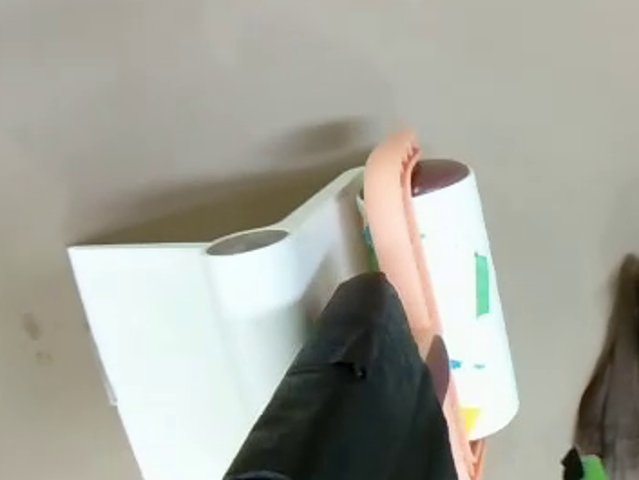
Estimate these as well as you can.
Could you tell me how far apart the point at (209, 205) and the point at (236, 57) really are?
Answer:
Looks like 0.058 m.
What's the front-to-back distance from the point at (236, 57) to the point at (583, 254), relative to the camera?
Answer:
My estimate is 0.069 m.
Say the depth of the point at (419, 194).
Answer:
It's 0.215 m away.
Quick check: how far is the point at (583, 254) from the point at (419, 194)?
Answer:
Around 0.145 m, point to point.
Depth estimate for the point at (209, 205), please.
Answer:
It's roughly 0.254 m from the lens.
